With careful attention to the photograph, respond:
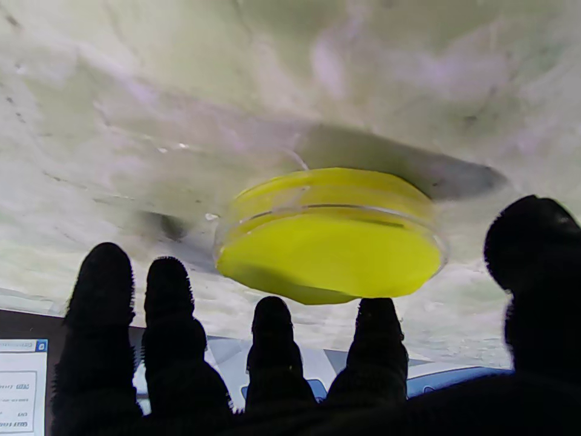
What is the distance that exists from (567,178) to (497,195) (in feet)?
0.061

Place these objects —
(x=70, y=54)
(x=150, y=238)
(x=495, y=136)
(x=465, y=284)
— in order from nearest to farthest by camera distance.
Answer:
1. (x=70, y=54)
2. (x=495, y=136)
3. (x=150, y=238)
4. (x=465, y=284)

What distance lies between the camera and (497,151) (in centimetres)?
9.6

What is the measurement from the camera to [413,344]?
0.352m

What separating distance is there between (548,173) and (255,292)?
161 millimetres

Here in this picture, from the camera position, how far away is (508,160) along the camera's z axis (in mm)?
99

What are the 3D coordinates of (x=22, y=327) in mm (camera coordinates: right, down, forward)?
(-298, 122, 346)

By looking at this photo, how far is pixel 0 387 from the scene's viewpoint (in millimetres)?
320

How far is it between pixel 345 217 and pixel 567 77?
5.8cm

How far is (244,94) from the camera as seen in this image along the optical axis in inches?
3.11

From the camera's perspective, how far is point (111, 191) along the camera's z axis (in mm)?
116

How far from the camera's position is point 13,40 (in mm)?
66

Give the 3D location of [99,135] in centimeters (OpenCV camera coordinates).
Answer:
(-5.5, -2.4, 9.1)

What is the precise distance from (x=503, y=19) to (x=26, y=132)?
0.120 meters

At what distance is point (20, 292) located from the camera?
23.5 cm

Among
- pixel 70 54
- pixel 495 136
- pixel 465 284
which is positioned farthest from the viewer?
pixel 465 284

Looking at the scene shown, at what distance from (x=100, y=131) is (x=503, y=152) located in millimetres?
113

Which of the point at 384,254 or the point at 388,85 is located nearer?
the point at 388,85

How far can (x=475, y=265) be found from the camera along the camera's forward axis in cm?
16.6

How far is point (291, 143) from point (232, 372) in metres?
0.378

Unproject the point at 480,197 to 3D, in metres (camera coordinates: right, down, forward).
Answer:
(0.064, -0.007, 0.115)

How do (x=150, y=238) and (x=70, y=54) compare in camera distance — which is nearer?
(x=70, y=54)
